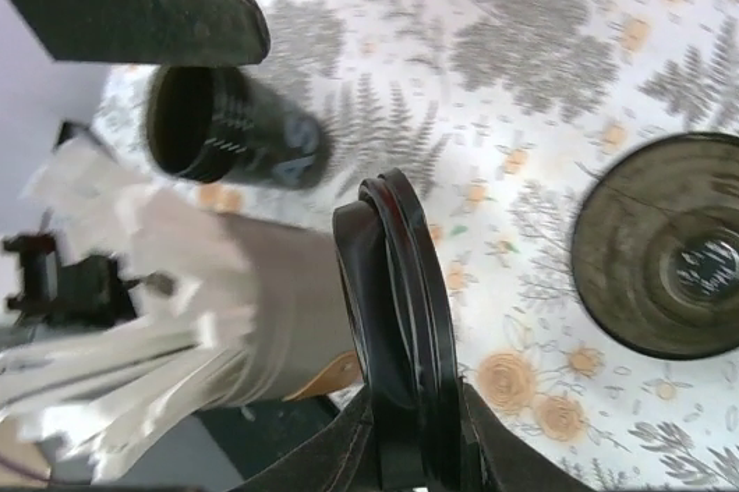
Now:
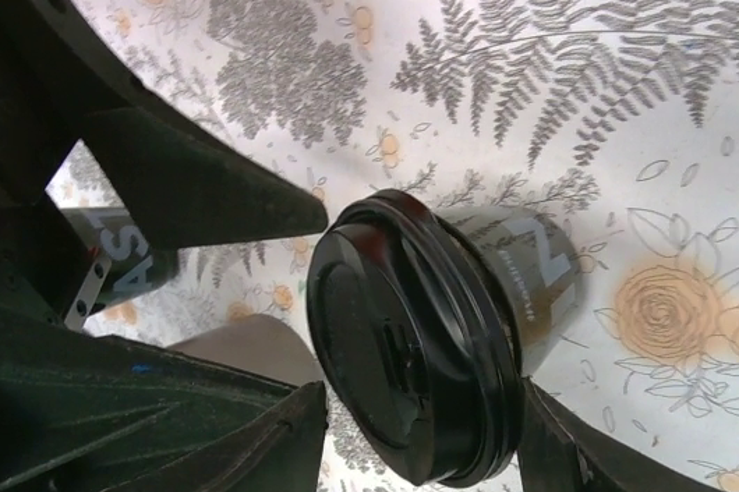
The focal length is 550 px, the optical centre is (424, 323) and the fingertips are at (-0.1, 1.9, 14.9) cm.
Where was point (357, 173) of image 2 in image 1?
[569, 149]
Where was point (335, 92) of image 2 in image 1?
[579, 78]
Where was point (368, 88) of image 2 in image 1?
[616, 85]
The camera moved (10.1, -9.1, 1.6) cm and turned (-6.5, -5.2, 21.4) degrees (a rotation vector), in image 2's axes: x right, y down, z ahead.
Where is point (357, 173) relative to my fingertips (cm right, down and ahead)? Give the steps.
In image 1: (569, 149)
Lens distortion: small
Corrected for the turn = (569, 149) rotated by (6.5, 5.2, -21.4) degrees = (539, 19)
Shift in x = 539 − 357 = 182 px
Pixels from centre = 539 − 424 = 115 px
Depth = (focal length × move right − pixels from centre × move ahead) / shift = (550 × 10.1 − 115 × 1.6) / 182 = (5555 − 184) / 182 = 5371 / 182 = 29.5 cm
Right of the camera = (x − centre x) × depth / focal length = (357 − 424) × 29.5 / 550 = -3.6 cm
Down from the camera = (y − centre y) × depth / focal length = (173 − 323) × 29.5 / 550 = -8.0 cm
From the fingertips = (right, down, depth) − fingertips = (-3.6, -8.0, 29.5) − (-0.1, 1.9, 14.9) = (-3.5, -9.9, 14.6) cm
Would the fingertips close on that exact spot? no
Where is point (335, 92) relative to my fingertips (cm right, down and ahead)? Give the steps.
In image 1: (579, 78)
Lens distortion: small
Corrected for the turn = (579, 78) rotated by (6.5, 5.2, -21.4) degrees = (523, -61)
Shift in x = 523 − 335 = 188 px
Pixels from centre = 523 − 424 = 99 px
Depth = (focal length × move right − pixels from centre × move ahead) / shift = (550 × 10.1 − 99 × 1.6) / 188 = (5555 − 158.4) / 188 = 5396.6 / 188 = 28.7 cm
Right of the camera ≈ -4.7 cm
Down from the camera ≈ -12.2 cm
From the fingertips = (right, down, depth) − fingertips = (-4.7, -12.2, 28.7) − (-0.1, 1.9, 14.9) = (-4.6, -14.1, 13.8) cm
Would the fingertips close on that exact spot? no
